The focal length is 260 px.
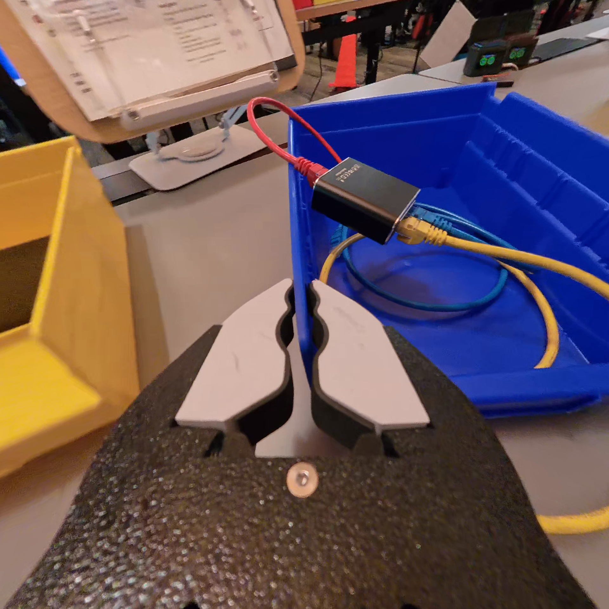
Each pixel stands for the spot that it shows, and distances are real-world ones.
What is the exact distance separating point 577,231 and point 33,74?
1.676ft

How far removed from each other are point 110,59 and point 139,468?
0.41 metres

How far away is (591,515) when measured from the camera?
0.12m

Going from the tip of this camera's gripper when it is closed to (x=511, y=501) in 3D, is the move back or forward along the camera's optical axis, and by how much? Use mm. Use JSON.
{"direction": "back", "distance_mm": 94}

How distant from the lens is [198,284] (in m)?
0.27

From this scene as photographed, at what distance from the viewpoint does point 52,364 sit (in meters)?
0.22

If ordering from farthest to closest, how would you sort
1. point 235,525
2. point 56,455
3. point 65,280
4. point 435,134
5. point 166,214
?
point 166,214, point 435,134, point 56,455, point 65,280, point 235,525

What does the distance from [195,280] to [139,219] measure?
0.17m

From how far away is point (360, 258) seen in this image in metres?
0.26

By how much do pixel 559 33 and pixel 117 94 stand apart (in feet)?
4.20

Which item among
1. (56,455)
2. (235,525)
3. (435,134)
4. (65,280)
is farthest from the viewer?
(435,134)

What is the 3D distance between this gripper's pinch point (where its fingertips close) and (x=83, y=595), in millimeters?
123

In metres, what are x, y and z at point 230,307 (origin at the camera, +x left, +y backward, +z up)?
(0.071, -0.245, -0.003)

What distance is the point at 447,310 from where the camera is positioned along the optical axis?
20.4 centimetres

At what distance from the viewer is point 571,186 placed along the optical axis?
190 millimetres

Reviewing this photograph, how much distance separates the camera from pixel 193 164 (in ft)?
1.42

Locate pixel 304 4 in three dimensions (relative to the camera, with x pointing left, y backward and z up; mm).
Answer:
(-3, -1349, 1585)

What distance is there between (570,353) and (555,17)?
4.31m

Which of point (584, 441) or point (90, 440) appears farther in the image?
point (90, 440)

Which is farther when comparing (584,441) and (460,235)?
(460,235)

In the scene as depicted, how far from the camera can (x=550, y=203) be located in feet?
0.68

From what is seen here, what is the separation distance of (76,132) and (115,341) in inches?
10.37

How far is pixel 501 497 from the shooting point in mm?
50

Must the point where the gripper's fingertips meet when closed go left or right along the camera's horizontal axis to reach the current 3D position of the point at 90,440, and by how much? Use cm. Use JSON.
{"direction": "left", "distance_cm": 15.2}

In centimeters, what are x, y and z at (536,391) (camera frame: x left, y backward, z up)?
(-11.0, -12.1, -4.1)

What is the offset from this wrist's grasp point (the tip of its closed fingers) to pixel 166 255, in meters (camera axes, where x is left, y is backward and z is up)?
(0.162, -0.158, 0.047)
